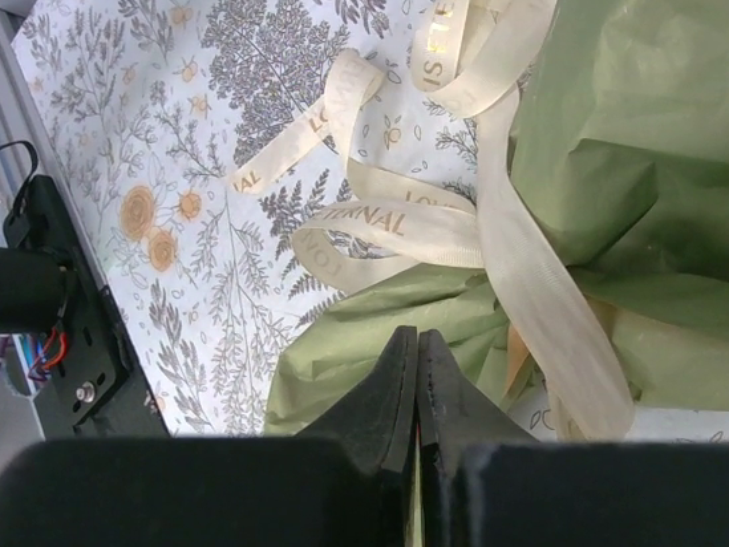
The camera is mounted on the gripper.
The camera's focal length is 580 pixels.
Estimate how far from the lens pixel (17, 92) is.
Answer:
538 mm
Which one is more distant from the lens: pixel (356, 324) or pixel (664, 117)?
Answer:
pixel (356, 324)
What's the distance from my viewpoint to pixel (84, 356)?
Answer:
434 mm
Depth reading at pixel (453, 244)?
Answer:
217 mm
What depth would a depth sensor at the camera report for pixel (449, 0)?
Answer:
278 mm
